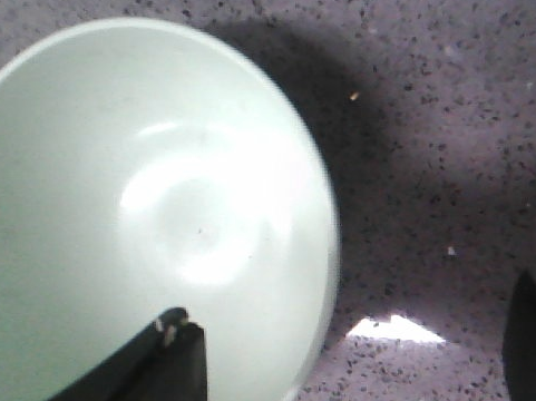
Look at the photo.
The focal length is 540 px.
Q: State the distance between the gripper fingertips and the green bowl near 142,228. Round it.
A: Around 13 cm, I'd say.
